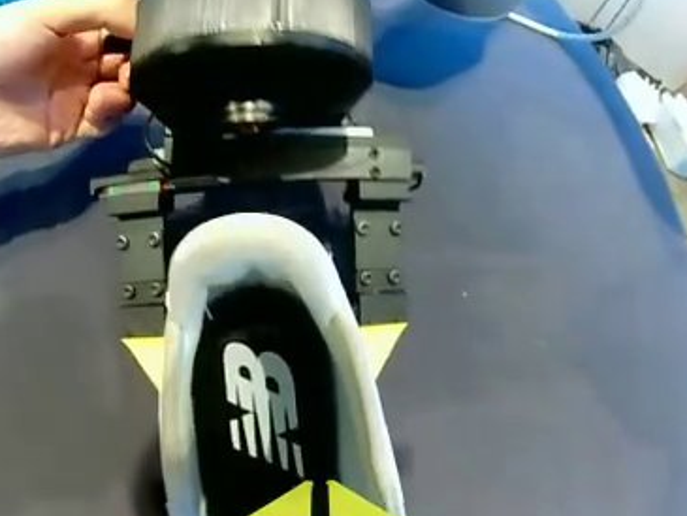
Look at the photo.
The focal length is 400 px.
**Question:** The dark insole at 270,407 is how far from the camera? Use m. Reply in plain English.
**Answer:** It's 0.155 metres away.

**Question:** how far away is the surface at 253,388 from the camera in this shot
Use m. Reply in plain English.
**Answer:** About 0.156 metres from the camera.

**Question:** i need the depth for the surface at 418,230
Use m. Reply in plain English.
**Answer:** I'd estimate 0.243 metres.

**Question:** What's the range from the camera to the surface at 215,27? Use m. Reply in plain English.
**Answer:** Its depth is about 0.073 metres.

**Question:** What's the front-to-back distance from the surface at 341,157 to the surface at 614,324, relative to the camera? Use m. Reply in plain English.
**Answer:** Roughly 0.101 metres.

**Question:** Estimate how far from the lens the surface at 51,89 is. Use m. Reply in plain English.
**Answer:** Somewhere near 0.148 metres.

